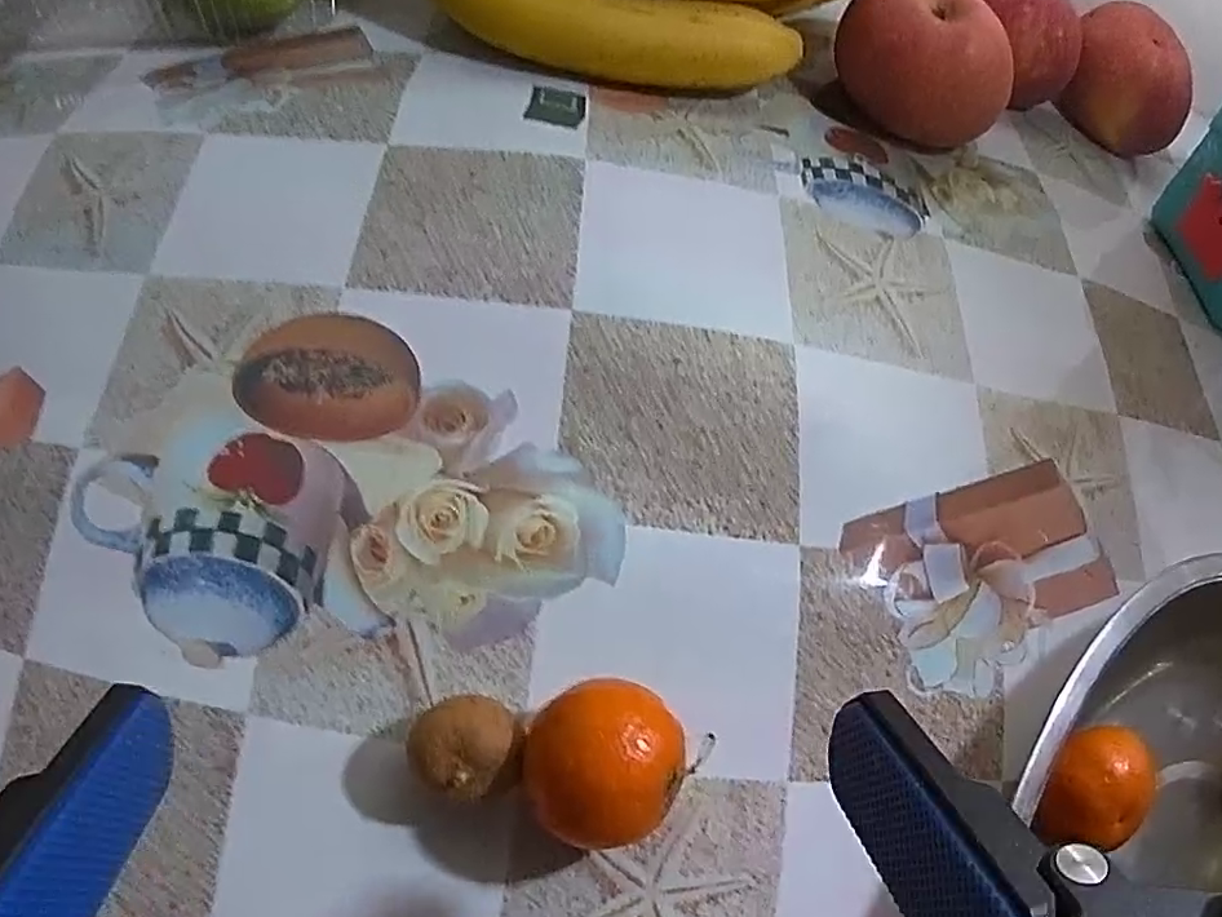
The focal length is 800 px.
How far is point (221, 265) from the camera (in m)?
0.23
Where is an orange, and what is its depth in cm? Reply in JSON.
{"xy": [606, 753], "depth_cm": 14.6}
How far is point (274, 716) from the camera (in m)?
0.18
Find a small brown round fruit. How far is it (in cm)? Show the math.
Pixel: (463, 741)
Opposite edges: (407, 747), (521, 747)
Apparent span = 521 − 407 = 114 px
Actual span ≈ 2.4 cm
Distance = focal length × actual span ÷ apparent span = 800 × 2.4 ÷ 114 = 16.8 cm
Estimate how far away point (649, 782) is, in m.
0.14
